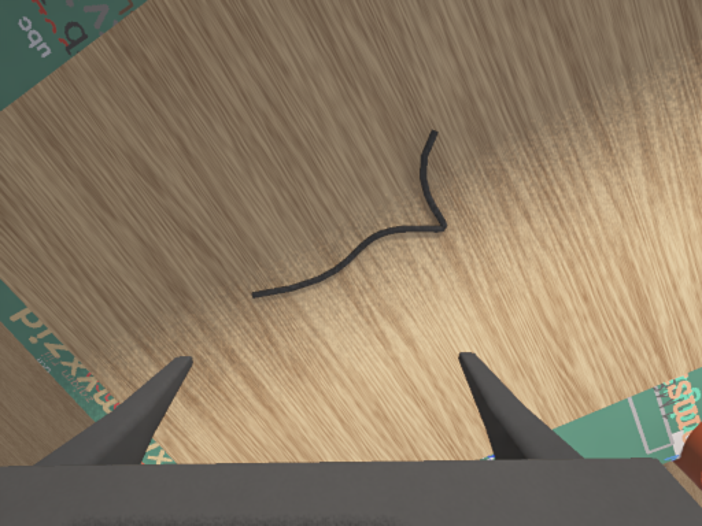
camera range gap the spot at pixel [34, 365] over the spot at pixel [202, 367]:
74.0 centimeters
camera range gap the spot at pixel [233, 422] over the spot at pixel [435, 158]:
6.3 centimeters
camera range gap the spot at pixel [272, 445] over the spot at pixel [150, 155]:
7.1 centimeters
